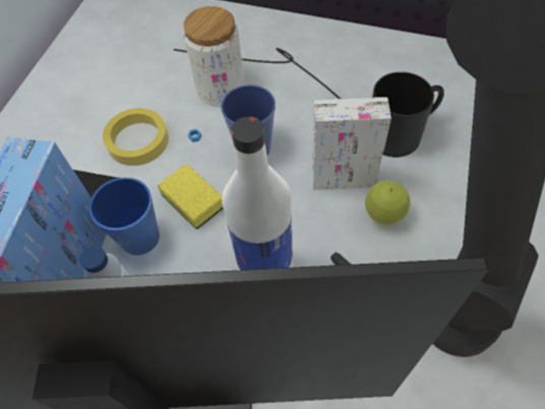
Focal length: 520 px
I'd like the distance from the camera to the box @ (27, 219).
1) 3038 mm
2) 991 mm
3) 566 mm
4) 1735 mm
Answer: 3
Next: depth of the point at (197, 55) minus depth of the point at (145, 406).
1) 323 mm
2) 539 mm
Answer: 1
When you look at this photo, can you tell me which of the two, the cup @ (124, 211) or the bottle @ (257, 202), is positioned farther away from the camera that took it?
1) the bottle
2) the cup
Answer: 2
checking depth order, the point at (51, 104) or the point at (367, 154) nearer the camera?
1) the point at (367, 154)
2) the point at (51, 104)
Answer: 1
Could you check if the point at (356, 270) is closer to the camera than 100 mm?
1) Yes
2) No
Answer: 2
